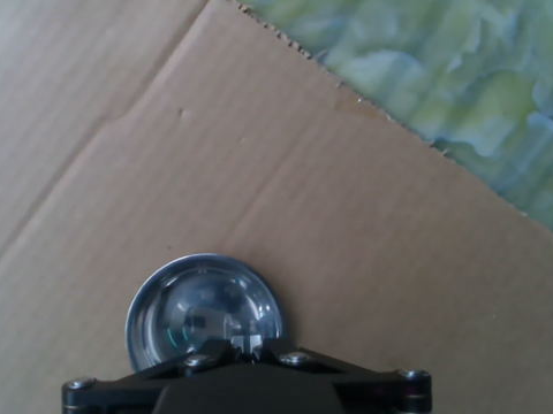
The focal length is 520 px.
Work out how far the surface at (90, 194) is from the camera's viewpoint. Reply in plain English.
The depth is 10.1 in.

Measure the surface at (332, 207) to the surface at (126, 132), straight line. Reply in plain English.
I get 4.4 in.

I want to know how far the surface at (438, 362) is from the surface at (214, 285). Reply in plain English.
I'd say 5.0 in.

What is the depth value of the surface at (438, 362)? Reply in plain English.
I'd estimate 11.0 in.

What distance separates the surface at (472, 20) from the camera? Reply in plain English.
That's 10.9 in.

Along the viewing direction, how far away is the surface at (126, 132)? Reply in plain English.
I'd say 10.1 in.

